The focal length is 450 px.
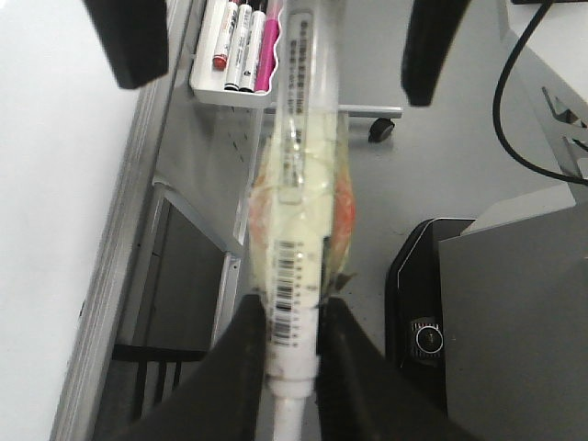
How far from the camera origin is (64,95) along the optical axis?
0.254m

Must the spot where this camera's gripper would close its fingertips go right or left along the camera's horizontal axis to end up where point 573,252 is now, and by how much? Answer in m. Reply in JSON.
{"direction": "right", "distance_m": 0.314}

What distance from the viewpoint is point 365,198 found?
3.793 ft

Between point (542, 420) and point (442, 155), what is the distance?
751mm

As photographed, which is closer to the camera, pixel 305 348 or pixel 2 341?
pixel 305 348

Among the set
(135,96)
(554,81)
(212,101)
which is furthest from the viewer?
(212,101)

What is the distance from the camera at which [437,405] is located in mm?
822

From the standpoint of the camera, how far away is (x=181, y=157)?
1.430ft

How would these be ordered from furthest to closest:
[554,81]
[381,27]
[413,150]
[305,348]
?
1. [381,27]
2. [413,150]
3. [554,81]
4. [305,348]

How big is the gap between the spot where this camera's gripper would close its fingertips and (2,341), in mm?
172

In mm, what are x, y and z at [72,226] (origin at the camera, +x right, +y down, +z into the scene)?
(-120, 13, 247)

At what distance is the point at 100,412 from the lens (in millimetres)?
246

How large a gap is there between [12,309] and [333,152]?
0.645ft

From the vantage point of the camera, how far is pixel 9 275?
8.71 inches

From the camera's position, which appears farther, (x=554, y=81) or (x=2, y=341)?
(x=554, y=81)

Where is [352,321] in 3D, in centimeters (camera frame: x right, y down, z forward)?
(1.3, 2.6, 9.9)

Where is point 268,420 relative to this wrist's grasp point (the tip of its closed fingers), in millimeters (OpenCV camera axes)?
(-7, 27, 8)

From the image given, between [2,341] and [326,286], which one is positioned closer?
[326,286]

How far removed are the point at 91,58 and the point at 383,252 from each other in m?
0.919

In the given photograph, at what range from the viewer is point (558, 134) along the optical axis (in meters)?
0.408

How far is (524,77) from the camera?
1.289 ft

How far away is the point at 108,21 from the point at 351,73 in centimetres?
125.2

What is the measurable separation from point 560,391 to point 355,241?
2.065 feet

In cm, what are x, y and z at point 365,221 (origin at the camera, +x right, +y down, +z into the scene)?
(17.6, 4.9, 113.2)

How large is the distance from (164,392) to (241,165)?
1.160 ft

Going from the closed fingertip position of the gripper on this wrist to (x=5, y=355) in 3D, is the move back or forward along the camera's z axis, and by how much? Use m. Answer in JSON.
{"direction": "forward", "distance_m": 0.098}

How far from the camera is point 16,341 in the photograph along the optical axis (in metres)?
0.219
